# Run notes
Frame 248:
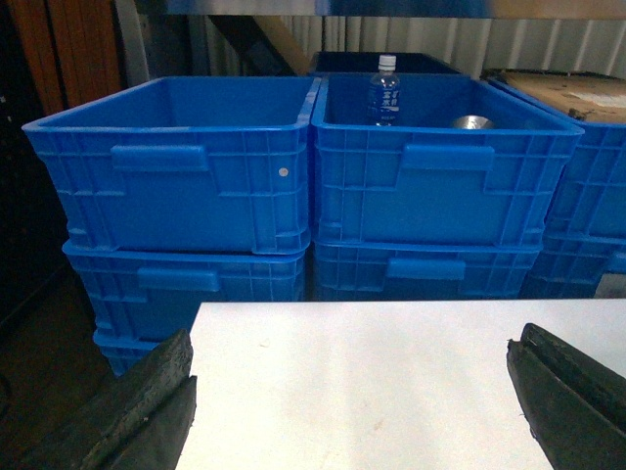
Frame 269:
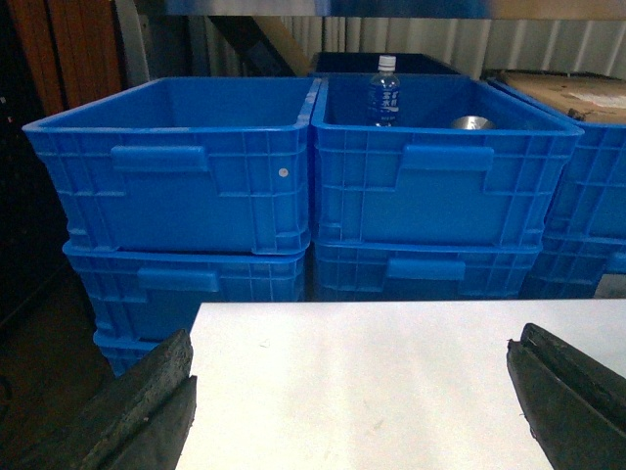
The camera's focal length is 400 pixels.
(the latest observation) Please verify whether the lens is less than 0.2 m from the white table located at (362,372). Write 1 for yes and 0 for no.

0

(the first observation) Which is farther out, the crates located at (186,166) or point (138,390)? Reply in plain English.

For the crates located at (186,166) versus point (138,390), the deeper object is the crates located at (186,166).

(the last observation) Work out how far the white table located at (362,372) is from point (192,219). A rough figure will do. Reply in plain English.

The segment joining the white table located at (362,372) and point (192,219) has a length of 0.26 m.

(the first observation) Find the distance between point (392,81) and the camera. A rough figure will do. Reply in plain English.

The distance from the camera to point (392,81) comes out to 0.73 m.

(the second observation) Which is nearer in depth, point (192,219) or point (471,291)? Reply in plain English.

In the depth comparison of point (192,219) and point (471,291), the closer one is point (192,219).

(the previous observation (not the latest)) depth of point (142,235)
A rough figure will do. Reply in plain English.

The distance from the camera to point (142,235) comes out to 0.49 m.

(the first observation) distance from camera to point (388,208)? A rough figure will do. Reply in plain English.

Point (388,208) is at a depth of 0.50 m.

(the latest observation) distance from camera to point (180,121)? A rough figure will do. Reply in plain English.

The camera sees point (180,121) at a depth of 0.81 m.

